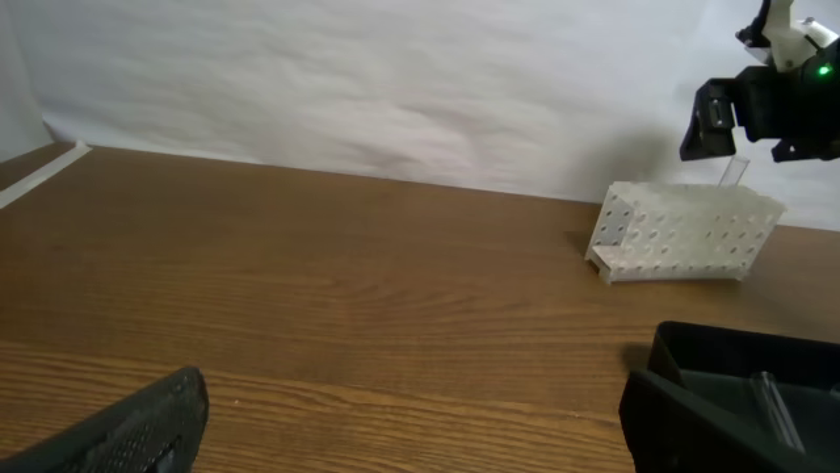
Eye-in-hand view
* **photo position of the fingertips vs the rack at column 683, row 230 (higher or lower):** Lower.
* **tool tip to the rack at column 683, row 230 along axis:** 34.0 cm.
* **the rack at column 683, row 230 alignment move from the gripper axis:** 25.9 cm right and 11.4 cm down.
